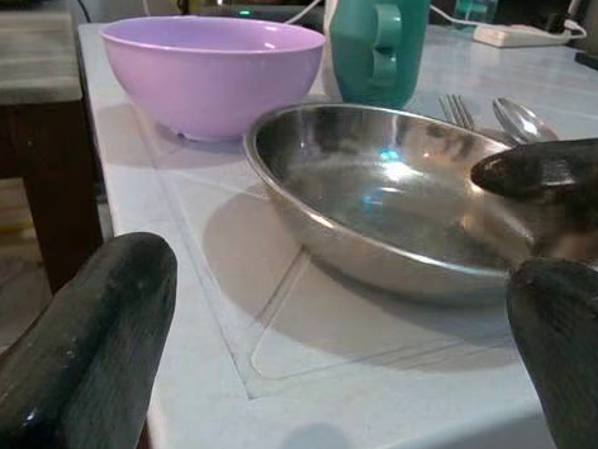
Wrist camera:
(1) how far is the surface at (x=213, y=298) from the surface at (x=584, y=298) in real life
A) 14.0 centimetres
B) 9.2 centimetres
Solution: A) 14.0 centimetres
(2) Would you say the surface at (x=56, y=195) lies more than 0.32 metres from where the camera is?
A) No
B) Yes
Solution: B) Yes
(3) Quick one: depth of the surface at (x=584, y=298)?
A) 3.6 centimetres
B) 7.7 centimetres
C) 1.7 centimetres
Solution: B) 7.7 centimetres
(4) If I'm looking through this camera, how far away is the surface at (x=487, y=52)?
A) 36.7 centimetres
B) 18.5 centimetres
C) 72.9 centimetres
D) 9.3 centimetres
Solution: C) 72.9 centimetres
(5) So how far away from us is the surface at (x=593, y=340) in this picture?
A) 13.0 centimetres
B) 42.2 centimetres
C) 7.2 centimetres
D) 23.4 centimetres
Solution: C) 7.2 centimetres
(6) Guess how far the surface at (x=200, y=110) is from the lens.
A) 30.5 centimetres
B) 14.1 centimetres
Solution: A) 30.5 centimetres
